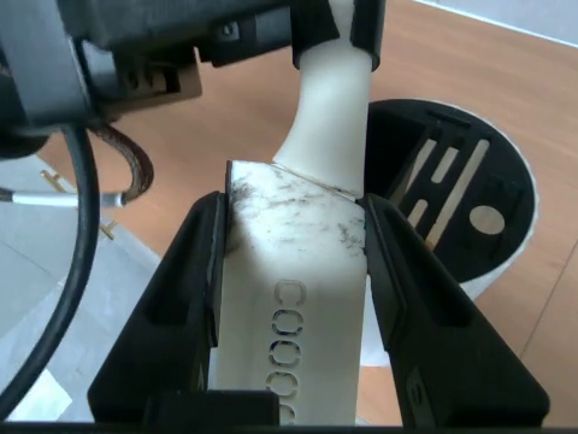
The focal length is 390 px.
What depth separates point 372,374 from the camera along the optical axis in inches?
14.06

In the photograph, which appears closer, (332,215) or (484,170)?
(332,215)

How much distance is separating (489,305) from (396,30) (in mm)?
439

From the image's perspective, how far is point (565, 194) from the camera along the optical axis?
17.17 inches

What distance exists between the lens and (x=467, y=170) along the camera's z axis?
254 millimetres

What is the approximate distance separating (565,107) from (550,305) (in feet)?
0.872

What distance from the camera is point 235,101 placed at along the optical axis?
0.561m

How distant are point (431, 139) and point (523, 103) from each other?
327mm

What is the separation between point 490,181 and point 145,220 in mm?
367

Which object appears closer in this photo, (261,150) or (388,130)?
(388,130)

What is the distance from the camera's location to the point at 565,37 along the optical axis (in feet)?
1.792

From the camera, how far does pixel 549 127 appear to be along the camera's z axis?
1.592 ft

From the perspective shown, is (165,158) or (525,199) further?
(165,158)

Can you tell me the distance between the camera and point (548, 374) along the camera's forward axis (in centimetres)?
34.6

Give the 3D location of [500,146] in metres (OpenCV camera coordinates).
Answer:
(0.134, -0.045, 0.257)

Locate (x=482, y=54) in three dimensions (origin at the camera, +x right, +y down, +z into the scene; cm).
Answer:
(27.0, -22.8, 56.6)

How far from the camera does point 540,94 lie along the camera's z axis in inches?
20.26
